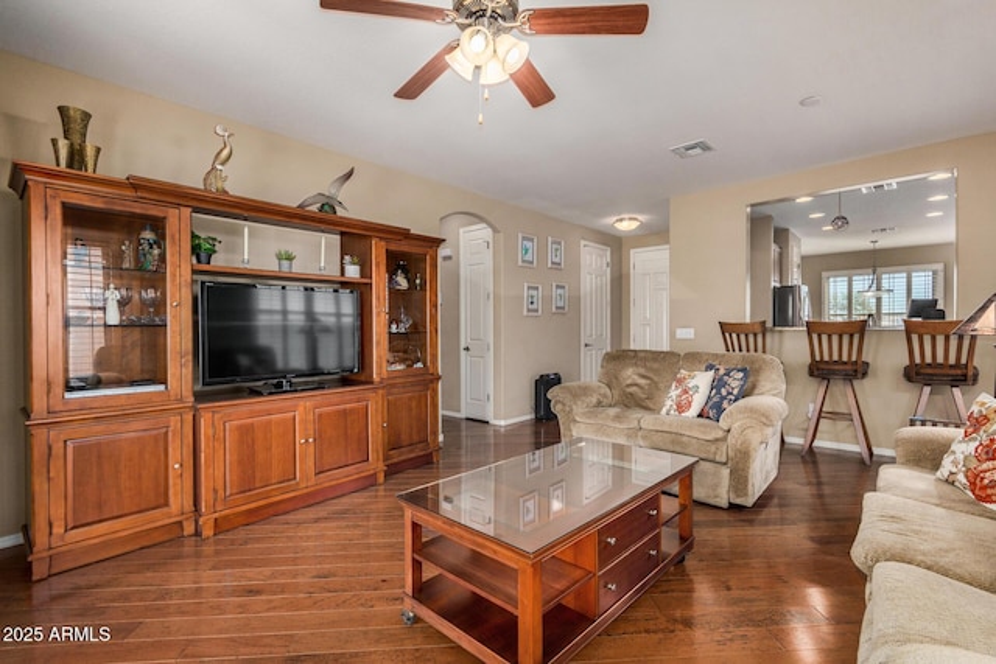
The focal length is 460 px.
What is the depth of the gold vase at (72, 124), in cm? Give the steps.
Edge pixels: (75, 106), (75, 143)
Real size ≈ 17.9 cm
Size in the image = 143 - 106 = 37 px
Distance from the camera = focal length × real size / size in the image = 460 × 17.9 / 37 = 222.5 cm
